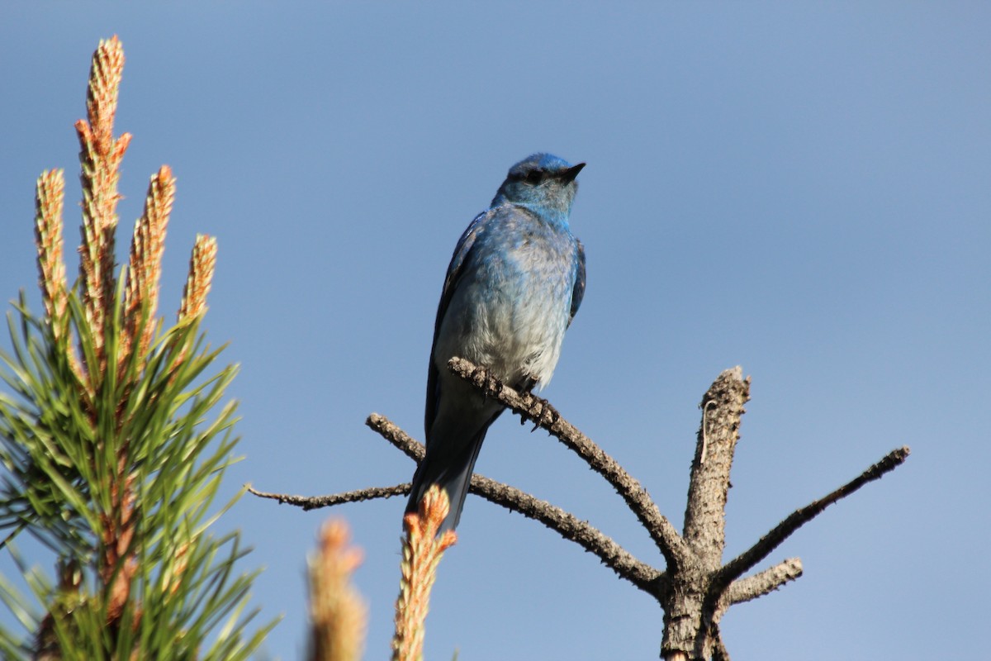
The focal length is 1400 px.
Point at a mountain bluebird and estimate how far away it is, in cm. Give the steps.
Pixel: (499, 317)
Opposite edges: (442, 528), (555, 157)
Apparent size = sqrt((555 - 442)^2 + (528 - 157)^2) = 388 px
True size ≈ 17.9 cm
Distance = focal length * true size / apparent size = 1400 * 17.9 / 388 = 64.6 cm
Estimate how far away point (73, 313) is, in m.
0.31
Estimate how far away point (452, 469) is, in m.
0.64
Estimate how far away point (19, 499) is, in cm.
31.1
